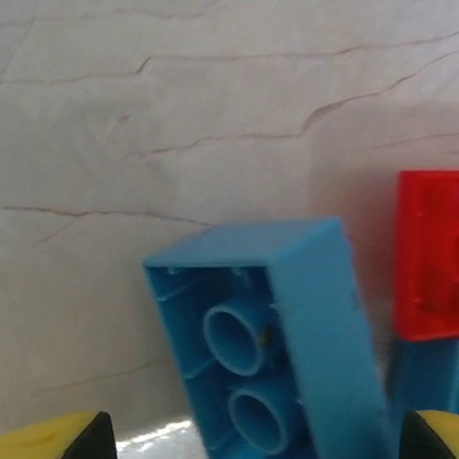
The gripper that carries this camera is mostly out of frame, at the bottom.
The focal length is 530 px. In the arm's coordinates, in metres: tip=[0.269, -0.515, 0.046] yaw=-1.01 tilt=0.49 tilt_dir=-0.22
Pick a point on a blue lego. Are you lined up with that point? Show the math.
Blue lego: pixel (256, 299)
Spot straight below the gripper: (258, 438)
Offset right in the image: about -0.002 m
Offset up in the image: about 0.026 m
Image right, in the arm's axes = (cos(yaw), sin(yaw)) = (cos(-1.01), sin(-1.01)) = (0.532, -0.847)
Image up, in the arm's axes = (-sin(yaw), cos(yaw)) = (0.847, 0.532)
Move = offset right * image right + offset up * image up = -0.002 * (0.532, -0.847) + 0.026 * (0.847, 0.532) = (0.021, 0.016) m
Goal = tip + move = (0.269, -0.515) + (0.021, 0.016) = (0.290, -0.499) m
Length of the move = sqrt(0.021^2 + 0.016^2) = 0.026 m
Lined up (within 0.02 m)? 0.026 >= 0.02, so no
